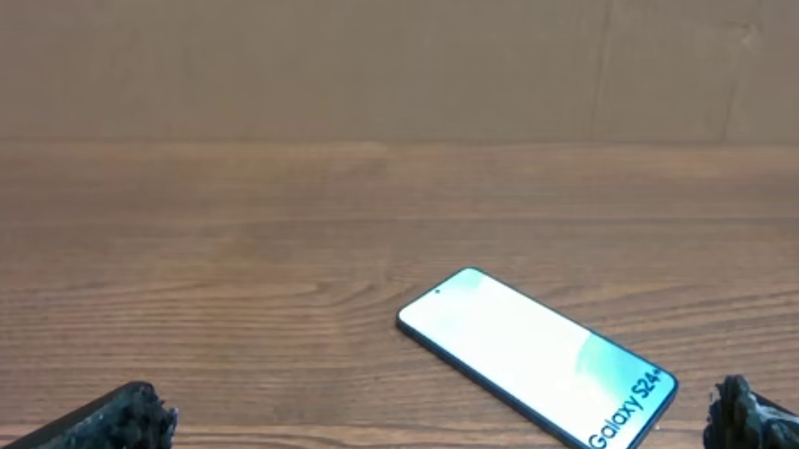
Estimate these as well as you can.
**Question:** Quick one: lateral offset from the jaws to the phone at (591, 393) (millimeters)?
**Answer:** Right: 80 mm.

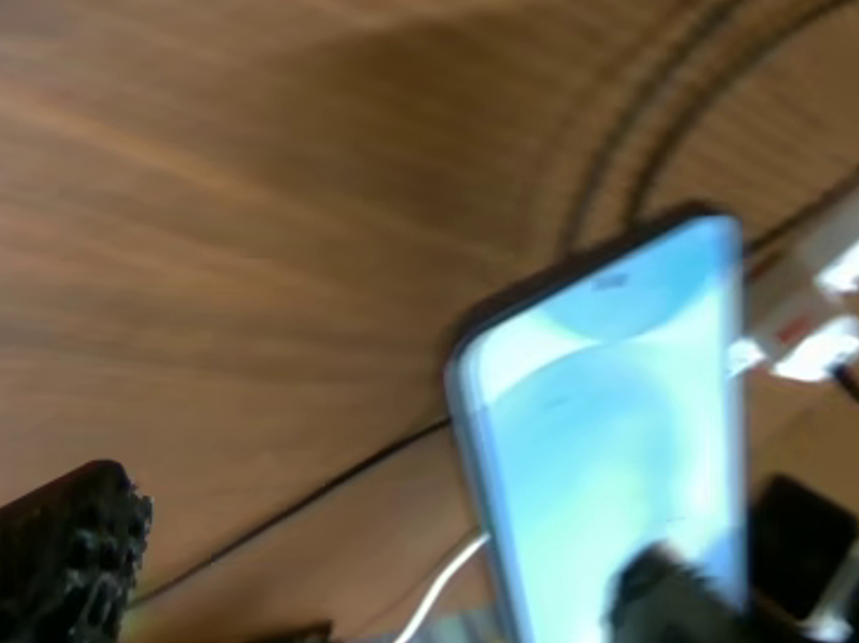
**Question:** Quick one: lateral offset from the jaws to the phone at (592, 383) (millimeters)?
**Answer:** Right: 17 mm.

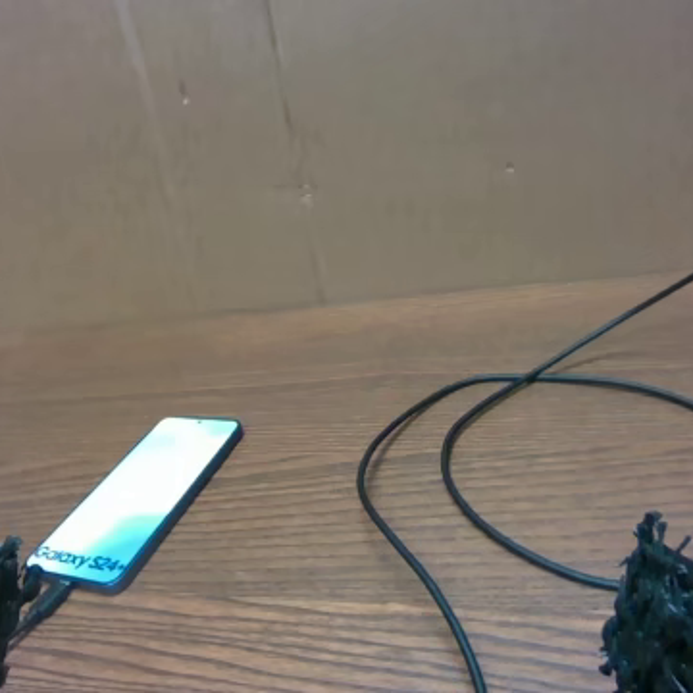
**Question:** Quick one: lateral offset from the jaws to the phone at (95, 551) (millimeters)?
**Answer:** Left: 139 mm.

